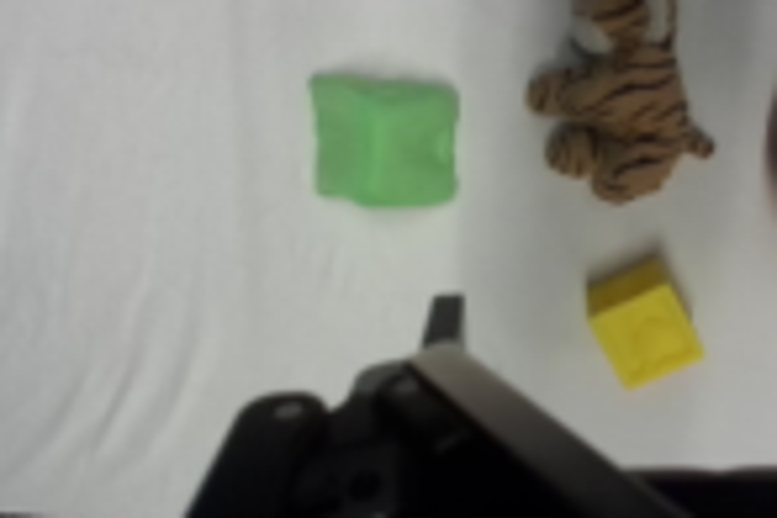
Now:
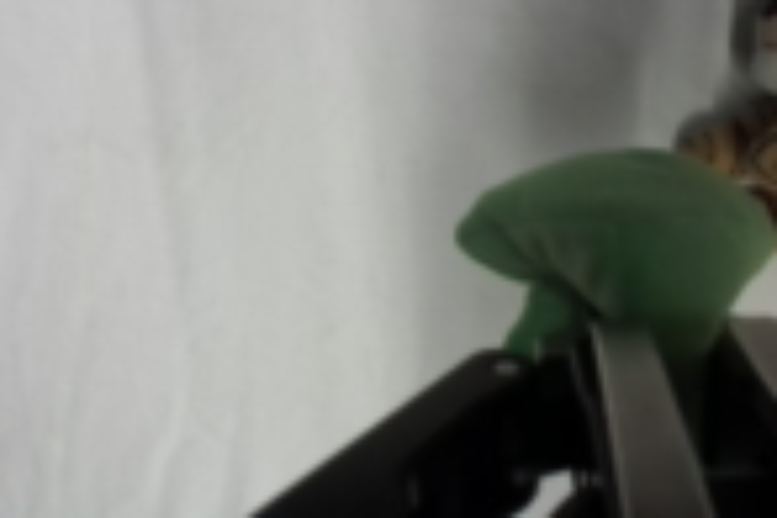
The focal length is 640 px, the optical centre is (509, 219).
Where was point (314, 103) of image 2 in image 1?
[257, 35]
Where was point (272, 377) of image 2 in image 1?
[219, 247]
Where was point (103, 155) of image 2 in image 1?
[97, 65]
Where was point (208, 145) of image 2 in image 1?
[177, 62]
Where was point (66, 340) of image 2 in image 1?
[65, 207]
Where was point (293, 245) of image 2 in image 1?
[238, 145]
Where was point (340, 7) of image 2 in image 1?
out of view
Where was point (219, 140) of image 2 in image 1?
[185, 59]
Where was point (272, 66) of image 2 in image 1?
[226, 4]
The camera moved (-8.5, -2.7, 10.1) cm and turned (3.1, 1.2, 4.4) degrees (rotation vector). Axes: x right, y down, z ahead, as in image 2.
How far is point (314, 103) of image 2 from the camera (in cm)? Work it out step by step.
Match in image 1: (257, 35)
Lens distortion: small
With the camera's turn undone = (257, 35) rotated by (-3.1, -1.2, -4.4) degrees = (233, 91)
Disparity in x = 233 − 314 = -81 px
Pixels from centre = 233 − 509 = -276 px
Depth = (focal length × move right − pixels from centre × move ahead) ÷ disparity = (640 × (-8.5) − (-276) × 10.1) ÷ (-81) = (-5440 − (-2787.6)) ÷ (-81) = -2652.4 ÷ (-81) = 32.7 cm
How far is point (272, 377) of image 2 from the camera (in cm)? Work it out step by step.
Match in image 1: (219, 247)
Lens distortion: small
With the camera's turn undone = (219, 247) rotated by (-3.1, -1.2, -4.4) degrees = (206, 305)
Disparity in y = 305 − 377 = -72 px
Pixels from centre = 305 − 219 = 86 px
Depth = (focal length × move down − pixels from centre × move ahead) ÷ disparity = (640 × (-2.7) − 86 × 10.1) ÷ (-72) = (-1728 − 868.6) ÷ (-72) = -2596.6 ÷ (-72) = 36.1 cm
